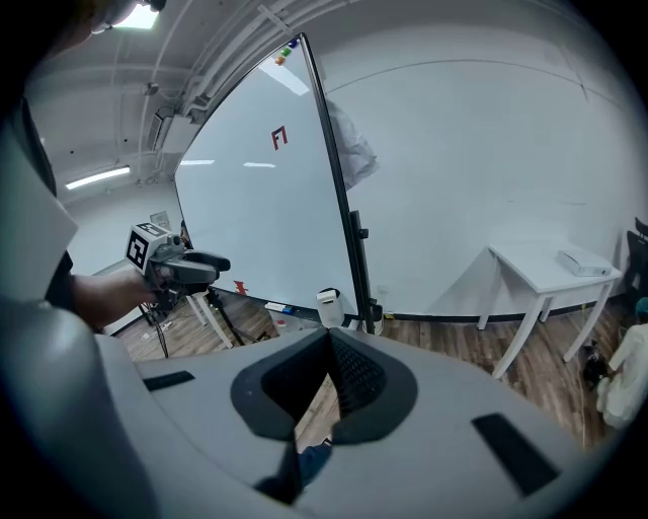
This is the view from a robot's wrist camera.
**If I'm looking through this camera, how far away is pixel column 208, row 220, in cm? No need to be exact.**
~69 centimeters

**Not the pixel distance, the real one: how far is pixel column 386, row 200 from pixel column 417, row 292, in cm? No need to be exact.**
~84 centimeters

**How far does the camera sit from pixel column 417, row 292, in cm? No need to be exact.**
~123 centimeters

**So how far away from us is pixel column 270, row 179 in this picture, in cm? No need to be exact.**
~42 centimeters

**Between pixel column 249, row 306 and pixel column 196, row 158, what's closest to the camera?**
pixel column 196, row 158

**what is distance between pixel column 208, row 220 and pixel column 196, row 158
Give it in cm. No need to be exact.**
~34 centimeters

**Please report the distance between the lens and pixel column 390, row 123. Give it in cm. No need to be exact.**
~84 centimeters

